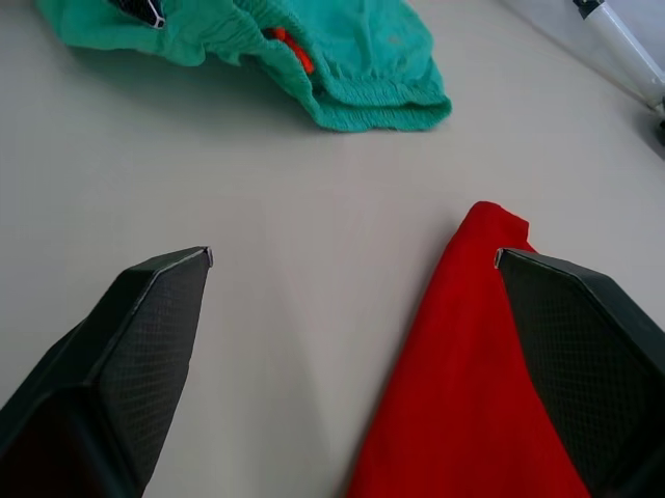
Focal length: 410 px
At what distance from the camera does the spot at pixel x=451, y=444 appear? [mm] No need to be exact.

157 millimeters

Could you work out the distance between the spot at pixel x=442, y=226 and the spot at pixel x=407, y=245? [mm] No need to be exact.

36 millimeters

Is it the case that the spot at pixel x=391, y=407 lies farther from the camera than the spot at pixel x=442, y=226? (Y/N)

N

